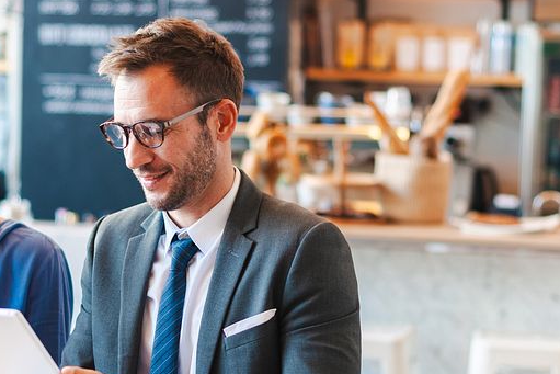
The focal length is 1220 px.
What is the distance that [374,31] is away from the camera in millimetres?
6757

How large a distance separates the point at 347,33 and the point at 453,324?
3032mm

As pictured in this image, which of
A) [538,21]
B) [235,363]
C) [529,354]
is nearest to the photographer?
[235,363]

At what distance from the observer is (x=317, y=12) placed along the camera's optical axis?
22.7 ft

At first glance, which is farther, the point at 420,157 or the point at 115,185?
the point at 115,185

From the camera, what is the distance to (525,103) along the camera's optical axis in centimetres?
629

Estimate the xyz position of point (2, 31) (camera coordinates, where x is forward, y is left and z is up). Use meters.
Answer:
(7.06, 1.60, 0.90)

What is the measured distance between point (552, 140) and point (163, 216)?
15.1 feet

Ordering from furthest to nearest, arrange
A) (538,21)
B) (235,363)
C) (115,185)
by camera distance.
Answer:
1. (538,21)
2. (115,185)
3. (235,363)

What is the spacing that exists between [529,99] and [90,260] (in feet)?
14.8

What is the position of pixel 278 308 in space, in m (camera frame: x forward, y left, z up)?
(1.86, 0.00, -0.19)

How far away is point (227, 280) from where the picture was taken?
188 cm

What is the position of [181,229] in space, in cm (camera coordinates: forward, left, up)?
(195, 16, -7)

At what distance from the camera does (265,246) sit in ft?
6.18

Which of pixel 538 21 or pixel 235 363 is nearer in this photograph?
pixel 235 363

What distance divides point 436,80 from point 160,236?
4.78 m

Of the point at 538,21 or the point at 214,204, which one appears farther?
the point at 538,21

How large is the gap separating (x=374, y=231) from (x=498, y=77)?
9.20ft

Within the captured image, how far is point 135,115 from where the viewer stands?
186cm

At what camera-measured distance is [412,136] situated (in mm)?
4264

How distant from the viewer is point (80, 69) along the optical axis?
5.25m

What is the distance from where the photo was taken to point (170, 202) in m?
1.88

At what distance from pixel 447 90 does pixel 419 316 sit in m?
0.76
